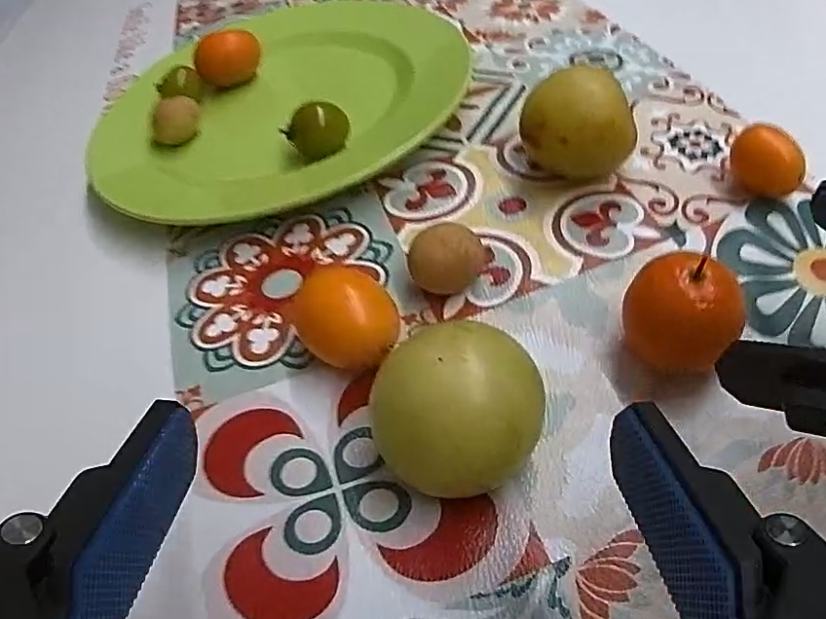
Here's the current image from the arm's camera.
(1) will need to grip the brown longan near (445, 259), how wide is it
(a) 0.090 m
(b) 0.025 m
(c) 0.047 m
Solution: (b)
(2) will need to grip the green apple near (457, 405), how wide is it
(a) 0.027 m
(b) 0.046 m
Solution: (b)
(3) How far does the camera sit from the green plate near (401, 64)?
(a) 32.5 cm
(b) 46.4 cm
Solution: (a)
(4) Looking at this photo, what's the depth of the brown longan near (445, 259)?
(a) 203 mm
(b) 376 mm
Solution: (a)
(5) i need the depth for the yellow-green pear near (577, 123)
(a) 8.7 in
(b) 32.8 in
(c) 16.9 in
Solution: (a)
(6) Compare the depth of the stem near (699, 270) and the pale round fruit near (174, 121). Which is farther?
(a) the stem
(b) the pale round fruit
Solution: (b)
